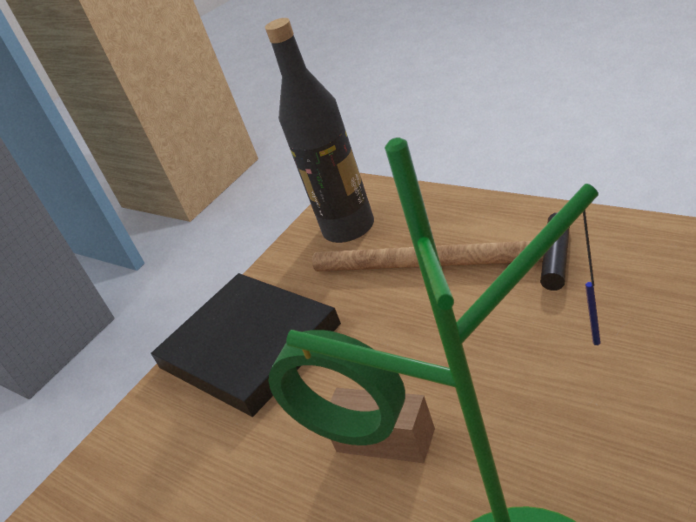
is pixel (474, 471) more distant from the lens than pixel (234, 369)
No.
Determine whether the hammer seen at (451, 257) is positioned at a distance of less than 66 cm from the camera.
No.
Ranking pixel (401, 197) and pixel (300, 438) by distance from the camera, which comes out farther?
Pixel (300, 438).
